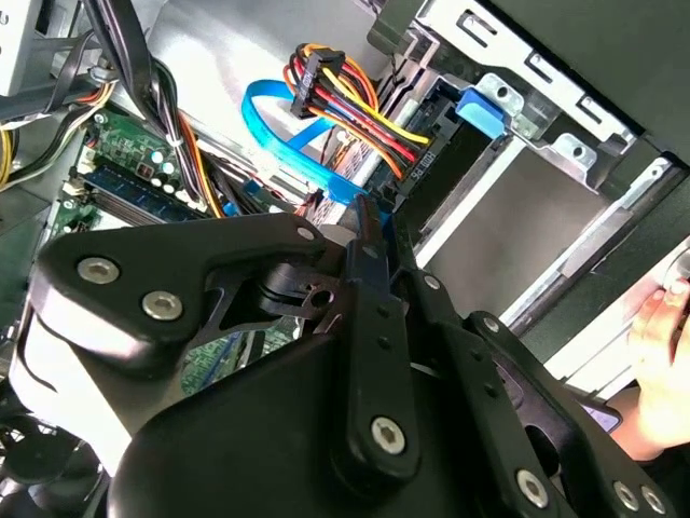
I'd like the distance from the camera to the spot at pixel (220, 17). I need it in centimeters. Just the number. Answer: 26.9
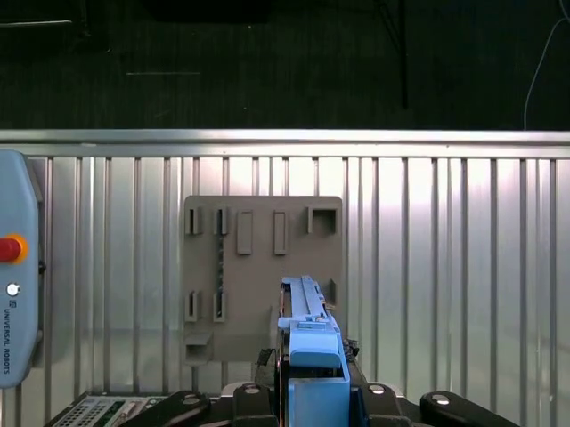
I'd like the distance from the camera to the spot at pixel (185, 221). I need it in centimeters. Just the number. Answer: 43.8
